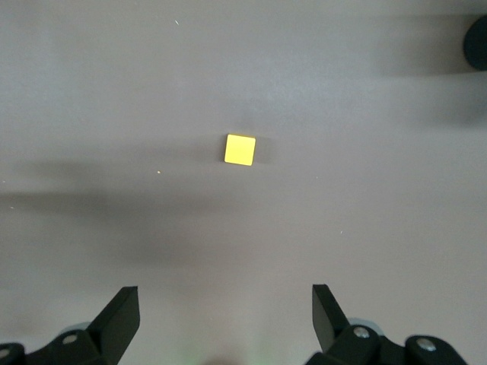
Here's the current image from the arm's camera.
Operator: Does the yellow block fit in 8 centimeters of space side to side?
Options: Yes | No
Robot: Yes
